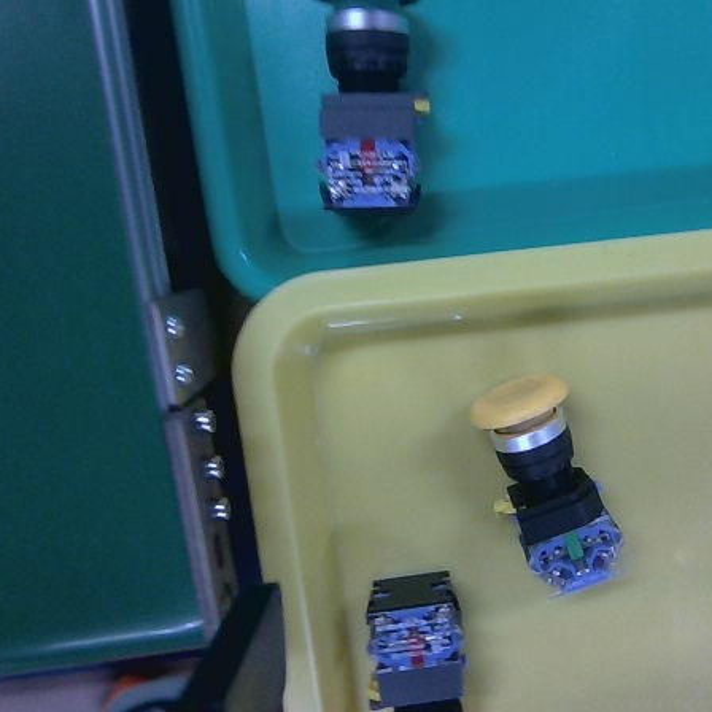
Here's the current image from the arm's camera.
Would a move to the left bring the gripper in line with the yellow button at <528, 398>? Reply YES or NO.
NO
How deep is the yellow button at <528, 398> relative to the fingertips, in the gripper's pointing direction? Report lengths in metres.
0.120
